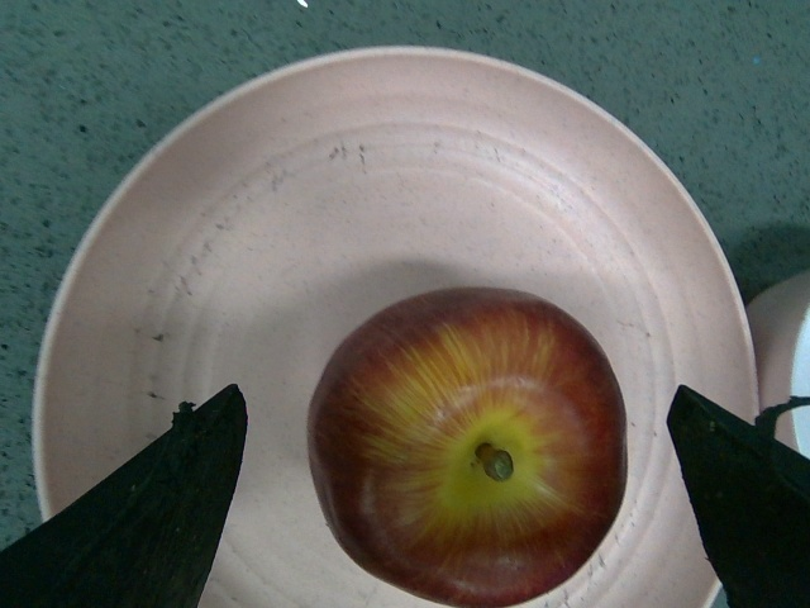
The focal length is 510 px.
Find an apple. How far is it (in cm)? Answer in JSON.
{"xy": [468, 433], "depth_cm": 10.4}
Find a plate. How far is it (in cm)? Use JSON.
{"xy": [358, 180], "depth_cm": 17.6}
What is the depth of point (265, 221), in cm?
16.8
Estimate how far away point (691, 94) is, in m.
0.223
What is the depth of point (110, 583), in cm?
6.2
